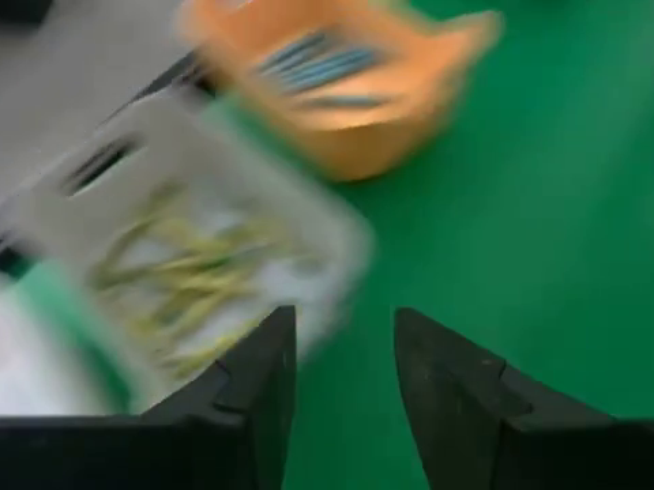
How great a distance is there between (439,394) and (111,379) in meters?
0.276

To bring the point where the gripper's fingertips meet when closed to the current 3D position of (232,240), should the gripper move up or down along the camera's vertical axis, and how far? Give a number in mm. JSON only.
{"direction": "up", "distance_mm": 24}

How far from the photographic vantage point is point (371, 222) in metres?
0.328

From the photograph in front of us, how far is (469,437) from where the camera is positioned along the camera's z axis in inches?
2.69

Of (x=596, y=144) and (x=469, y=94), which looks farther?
(x=469, y=94)

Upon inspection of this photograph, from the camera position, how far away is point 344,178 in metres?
0.341

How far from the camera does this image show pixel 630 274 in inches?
11.54

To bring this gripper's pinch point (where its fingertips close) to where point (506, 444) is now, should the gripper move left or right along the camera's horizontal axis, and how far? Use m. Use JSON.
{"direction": "right", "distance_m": 0.019}

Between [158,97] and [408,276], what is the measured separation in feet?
0.681

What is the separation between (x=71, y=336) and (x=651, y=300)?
39.0 centimetres

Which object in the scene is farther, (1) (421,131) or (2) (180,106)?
(1) (421,131)

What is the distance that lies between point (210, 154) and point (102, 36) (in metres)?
2.011

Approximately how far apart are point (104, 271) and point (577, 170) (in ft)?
1.171

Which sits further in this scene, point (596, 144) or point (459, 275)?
point (596, 144)

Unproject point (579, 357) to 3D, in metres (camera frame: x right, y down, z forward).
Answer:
(0.153, 0.068, 0.272)

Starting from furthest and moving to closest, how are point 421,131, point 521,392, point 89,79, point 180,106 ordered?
point 89,79 → point 421,131 → point 180,106 → point 521,392

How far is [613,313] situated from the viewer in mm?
282

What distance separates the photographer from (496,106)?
0.371 meters

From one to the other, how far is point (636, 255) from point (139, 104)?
34.5 cm

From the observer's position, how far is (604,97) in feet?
1.196

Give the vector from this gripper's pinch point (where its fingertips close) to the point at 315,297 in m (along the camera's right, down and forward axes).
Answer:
(-0.013, 0.016, 0.192)

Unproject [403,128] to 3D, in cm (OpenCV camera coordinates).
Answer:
(5.1, -7.8, 30.0)

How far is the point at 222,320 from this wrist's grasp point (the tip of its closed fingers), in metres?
0.204

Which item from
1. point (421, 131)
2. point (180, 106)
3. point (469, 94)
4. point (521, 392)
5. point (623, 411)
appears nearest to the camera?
point (521, 392)

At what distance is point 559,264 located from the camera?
0.987 ft

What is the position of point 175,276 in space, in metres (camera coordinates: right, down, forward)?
(-0.109, 0.023, 0.311)

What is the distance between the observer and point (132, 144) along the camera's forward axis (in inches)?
12.12
